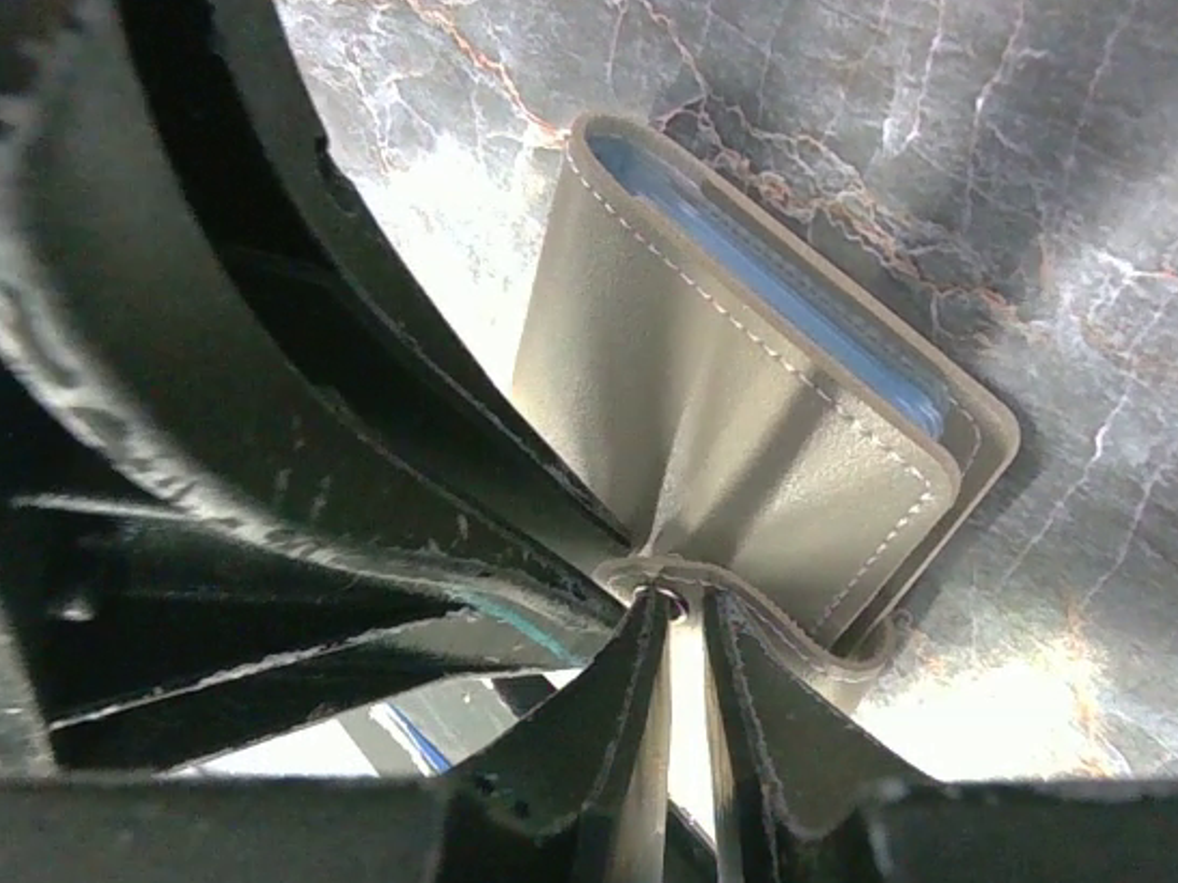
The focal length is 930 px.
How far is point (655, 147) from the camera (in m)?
0.135
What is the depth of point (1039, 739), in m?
0.138
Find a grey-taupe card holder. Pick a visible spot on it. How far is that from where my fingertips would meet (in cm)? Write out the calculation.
Where the fingertips would meet: at (690, 612), depth ≈ 14.9 cm
Grey-taupe card holder: at (774, 431), depth ≈ 13.2 cm
Ahead = object depth - fingertip depth = 13.2 - 14.9 = -1.7 cm
Right of the fingertips ≈ 1.2 cm
Down from the fingertips ≈ -2.8 cm
Total distance = sqrt(ahead^2 + right^2 + down^2) = sqrt((-1.7)^2 + 1.2^2 + (-2.8)^2) = 3.5 cm
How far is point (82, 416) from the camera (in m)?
0.060
